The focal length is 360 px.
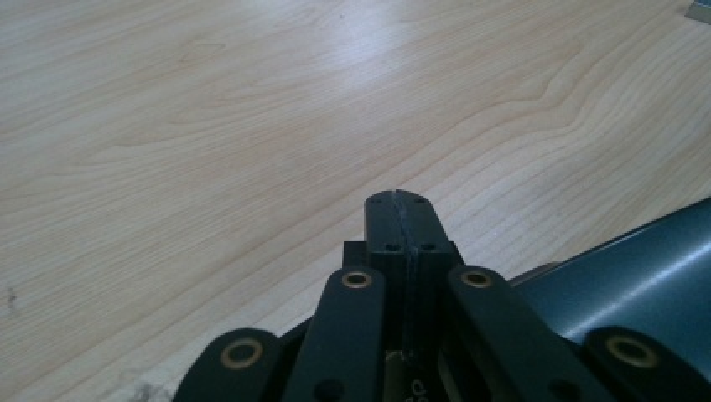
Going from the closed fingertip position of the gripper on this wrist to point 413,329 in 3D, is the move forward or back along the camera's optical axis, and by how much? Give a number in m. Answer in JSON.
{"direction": "back", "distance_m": 0.030}

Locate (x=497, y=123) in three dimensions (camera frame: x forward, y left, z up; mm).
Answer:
(207, -82, 44)

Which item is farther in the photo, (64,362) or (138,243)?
(138,243)

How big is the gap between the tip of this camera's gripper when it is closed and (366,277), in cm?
3.8

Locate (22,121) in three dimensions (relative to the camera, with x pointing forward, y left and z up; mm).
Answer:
(214, 197, 47)

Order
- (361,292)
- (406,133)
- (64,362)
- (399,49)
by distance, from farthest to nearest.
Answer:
(399,49) → (406,133) → (64,362) → (361,292)

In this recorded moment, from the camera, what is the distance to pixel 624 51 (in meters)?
0.238

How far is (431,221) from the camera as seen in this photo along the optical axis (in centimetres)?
9.4

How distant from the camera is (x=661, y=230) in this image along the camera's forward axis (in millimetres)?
162

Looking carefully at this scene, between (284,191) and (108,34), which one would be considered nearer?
(284,191)

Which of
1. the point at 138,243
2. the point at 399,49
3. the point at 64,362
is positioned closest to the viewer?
the point at 64,362

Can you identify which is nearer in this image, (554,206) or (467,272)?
(467,272)

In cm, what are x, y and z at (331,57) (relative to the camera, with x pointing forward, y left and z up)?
(24.0, 1.5, 9.4)

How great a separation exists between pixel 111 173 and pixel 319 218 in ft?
0.382

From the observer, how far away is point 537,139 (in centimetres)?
20.0

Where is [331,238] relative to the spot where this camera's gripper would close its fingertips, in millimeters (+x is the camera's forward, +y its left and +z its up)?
(58, 22, -12)

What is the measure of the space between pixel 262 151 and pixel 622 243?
0.587 ft

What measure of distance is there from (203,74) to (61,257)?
13.2 centimetres

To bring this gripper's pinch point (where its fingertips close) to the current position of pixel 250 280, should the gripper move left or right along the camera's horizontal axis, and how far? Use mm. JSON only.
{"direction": "left", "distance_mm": 57}

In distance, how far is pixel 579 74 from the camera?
0.227 meters

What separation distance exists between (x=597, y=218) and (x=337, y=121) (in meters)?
0.143

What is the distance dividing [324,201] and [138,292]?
9.2 cm

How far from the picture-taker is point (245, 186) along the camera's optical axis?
0.614 ft

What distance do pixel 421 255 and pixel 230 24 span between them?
25.1cm

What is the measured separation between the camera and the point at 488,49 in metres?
0.242

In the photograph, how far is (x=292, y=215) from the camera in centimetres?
17.8

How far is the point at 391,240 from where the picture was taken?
87 mm
